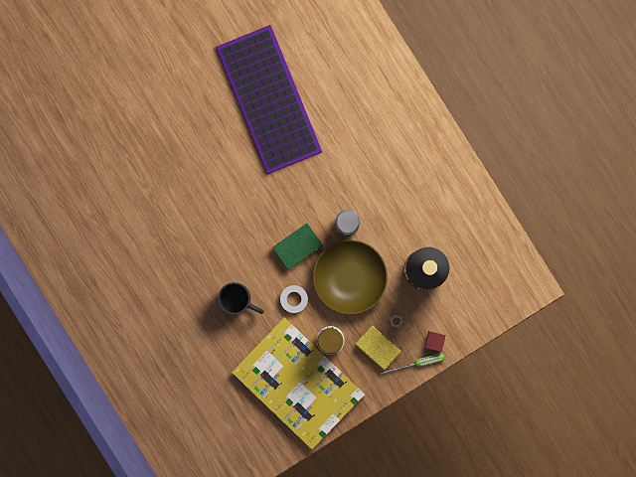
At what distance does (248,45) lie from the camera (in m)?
5.074

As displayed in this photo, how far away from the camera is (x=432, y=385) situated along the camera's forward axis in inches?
236.25

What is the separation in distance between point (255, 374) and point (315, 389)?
13.3 cm

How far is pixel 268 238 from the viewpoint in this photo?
16.664ft

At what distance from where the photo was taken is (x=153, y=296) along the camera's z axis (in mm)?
5077

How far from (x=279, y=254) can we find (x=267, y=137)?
0.845 feet

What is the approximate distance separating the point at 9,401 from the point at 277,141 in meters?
1.335

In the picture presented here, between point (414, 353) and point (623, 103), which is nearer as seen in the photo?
point (414, 353)

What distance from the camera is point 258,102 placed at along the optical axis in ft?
16.635

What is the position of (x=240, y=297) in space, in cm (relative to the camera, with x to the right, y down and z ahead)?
(-16.8, 12.9, 507.2)

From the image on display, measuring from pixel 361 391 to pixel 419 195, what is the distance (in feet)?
1.462

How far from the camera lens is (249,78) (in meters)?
5.072

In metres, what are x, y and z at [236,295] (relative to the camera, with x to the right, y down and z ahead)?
(-0.179, 0.125, 5.072)

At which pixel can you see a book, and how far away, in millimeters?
(298, 383), 5047 millimeters

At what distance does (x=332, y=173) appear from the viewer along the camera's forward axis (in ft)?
16.674

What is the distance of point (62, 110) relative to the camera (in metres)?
5.089

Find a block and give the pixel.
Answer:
(434, 341)

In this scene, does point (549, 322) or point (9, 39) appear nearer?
point (9, 39)
